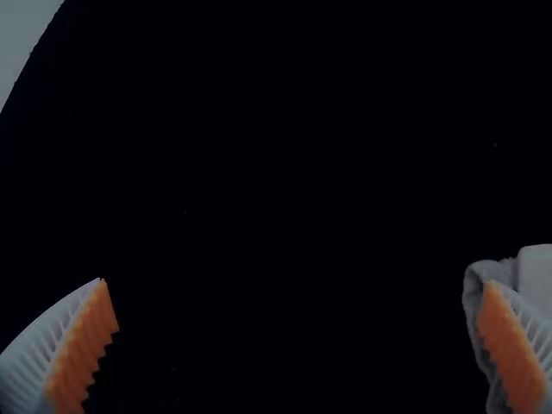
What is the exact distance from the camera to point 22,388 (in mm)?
74

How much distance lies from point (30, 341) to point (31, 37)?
0.34m

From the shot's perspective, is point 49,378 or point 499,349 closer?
point 49,378

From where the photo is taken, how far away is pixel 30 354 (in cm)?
8.2

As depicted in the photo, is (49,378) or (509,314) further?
(509,314)

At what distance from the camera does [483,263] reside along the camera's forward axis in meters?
0.18

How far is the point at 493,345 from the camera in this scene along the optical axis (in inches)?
4.52

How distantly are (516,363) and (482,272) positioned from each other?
8.3 centimetres

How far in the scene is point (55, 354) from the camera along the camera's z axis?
85 mm

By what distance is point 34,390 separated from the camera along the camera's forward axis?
7.6 cm

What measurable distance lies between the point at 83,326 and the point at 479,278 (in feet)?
0.48

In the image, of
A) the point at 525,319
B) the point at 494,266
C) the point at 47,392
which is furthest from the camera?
the point at 494,266

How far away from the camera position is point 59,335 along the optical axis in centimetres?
9.1

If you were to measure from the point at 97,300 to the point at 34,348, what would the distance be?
0.03m

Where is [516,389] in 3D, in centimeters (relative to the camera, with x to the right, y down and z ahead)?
(5.2, 4.2, 9.7)

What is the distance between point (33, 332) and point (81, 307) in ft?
0.05

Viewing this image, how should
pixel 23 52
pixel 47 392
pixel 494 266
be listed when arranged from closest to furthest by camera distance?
pixel 47 392
pixel 494 266
pixel 23 52

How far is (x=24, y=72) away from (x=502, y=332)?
34.6cm

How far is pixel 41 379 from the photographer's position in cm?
7.9

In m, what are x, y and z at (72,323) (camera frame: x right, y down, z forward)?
(-0.053, 0.025, 0.095)

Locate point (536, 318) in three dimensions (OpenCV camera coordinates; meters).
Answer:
(0.059, 0.026, 0.102)

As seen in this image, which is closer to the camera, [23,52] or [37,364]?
[37,364]

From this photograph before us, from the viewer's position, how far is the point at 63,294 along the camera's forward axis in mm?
195
